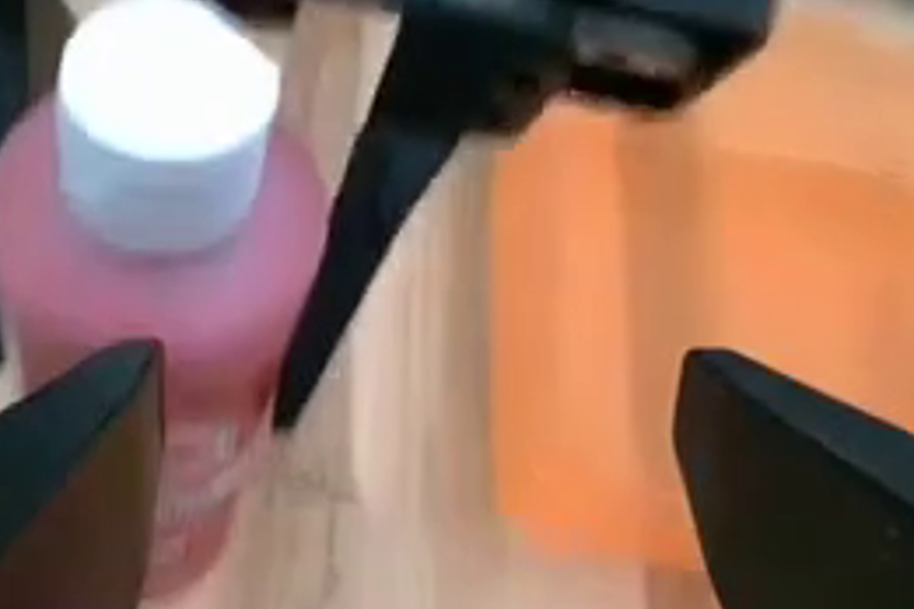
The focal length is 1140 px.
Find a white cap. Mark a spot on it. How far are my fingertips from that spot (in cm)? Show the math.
Where the fingertips would meet: pixel (432, 393), depth ≈ 10.9 cm
White cap: pixel (166, 89), depth ≈ 13.4 cm
Forward = object depth − fingertip depth = 13.4 − 10.9 = 2.5 cm
Right of the fingertips ≈ -2.9 cm
Down from the fingertips ≈ -3.2 cm
Total distance = √(forward² + right² + down²) = √(2.5² + (-2.9)² + (-3.2)²) = 5.0 cm
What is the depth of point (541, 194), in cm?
41.7
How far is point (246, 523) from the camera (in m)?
0.325
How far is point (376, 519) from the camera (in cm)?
33.5
